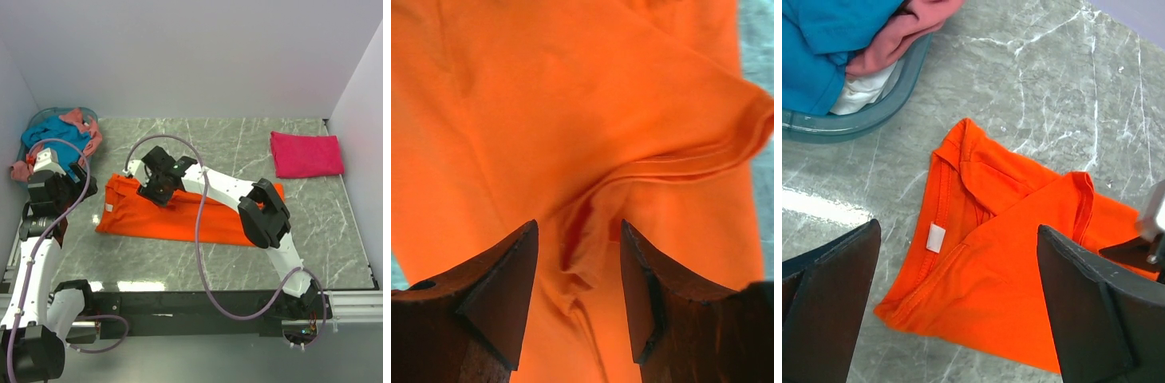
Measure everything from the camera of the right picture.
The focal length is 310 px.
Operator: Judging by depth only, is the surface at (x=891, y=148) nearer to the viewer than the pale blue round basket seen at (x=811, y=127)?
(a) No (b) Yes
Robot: a
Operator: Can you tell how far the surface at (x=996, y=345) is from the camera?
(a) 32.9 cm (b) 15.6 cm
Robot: a
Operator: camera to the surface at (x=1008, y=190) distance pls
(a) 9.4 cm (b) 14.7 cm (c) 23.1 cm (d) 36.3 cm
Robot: d
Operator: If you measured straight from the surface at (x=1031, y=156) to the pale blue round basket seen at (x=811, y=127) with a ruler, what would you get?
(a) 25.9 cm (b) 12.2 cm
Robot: a
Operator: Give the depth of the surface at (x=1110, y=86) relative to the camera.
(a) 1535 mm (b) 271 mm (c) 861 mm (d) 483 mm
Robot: d
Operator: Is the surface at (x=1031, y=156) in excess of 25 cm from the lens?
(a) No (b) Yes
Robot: b
